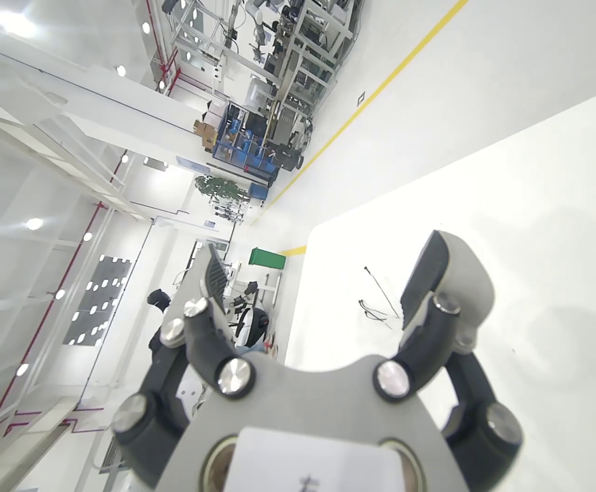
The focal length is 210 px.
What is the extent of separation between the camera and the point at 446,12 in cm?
147.9

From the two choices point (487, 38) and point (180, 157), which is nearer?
point (487, 38)

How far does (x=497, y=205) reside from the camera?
263 millimetres

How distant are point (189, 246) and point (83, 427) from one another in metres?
4.16

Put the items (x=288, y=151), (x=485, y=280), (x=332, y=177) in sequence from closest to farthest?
(x=485, y=280) < (x=332, y=177) < (x=288, y=151)

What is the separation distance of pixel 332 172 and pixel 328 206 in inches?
17.78

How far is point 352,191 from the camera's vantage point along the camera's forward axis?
6.279ft

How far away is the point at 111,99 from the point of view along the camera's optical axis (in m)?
4.39

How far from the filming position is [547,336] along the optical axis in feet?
0.64

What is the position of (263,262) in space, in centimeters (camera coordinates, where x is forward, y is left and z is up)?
(287.1, 72.0, -44.1)

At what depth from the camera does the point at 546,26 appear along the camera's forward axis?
2.898 ft

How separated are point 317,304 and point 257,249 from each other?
7.840ft

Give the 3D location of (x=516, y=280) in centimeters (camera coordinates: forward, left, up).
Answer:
(22.7, -21.9, -5.5)

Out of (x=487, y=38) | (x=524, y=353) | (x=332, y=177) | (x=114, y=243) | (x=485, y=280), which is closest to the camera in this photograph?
(x=485, y=280)

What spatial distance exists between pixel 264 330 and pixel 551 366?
284.7 cm

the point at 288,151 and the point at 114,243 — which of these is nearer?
the point at 288,151

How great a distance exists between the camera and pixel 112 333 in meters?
5.03

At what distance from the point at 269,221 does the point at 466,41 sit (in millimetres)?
3934

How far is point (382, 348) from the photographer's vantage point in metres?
0.35

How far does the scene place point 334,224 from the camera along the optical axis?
25.22 inches

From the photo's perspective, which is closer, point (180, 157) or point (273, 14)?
point (273, 14)

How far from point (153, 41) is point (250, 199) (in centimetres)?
482.0

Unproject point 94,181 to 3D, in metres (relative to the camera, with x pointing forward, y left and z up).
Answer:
(5.335, 5.679, 1.236)
